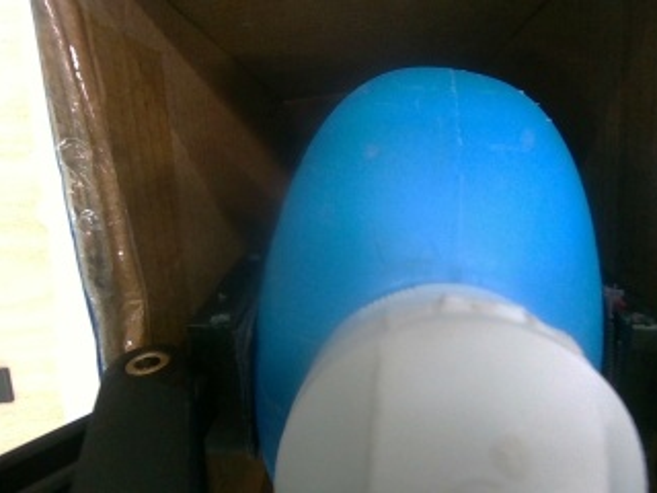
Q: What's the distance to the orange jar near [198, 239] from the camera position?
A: I can't see the orange jar here.
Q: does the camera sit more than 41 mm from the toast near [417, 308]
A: No toast in view, so I can't say.
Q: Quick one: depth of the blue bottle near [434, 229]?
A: About 70 mm.
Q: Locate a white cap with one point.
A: [458, 403]
